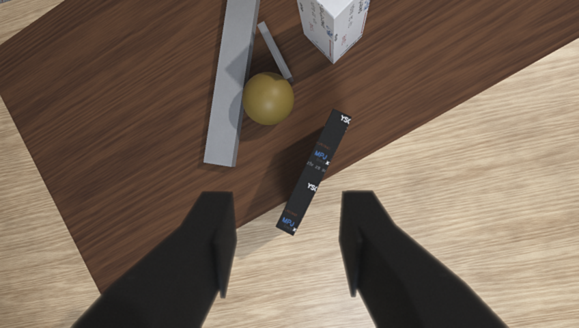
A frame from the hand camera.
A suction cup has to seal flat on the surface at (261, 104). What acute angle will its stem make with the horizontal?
67 deg
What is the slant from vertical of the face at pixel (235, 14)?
90 deg
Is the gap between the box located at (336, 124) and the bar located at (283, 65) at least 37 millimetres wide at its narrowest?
yep
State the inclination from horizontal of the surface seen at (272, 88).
24 deg
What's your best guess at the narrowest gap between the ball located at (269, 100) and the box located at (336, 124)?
44 millimetres
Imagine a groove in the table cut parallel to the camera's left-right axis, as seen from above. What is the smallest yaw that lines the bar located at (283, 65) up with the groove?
63 deg
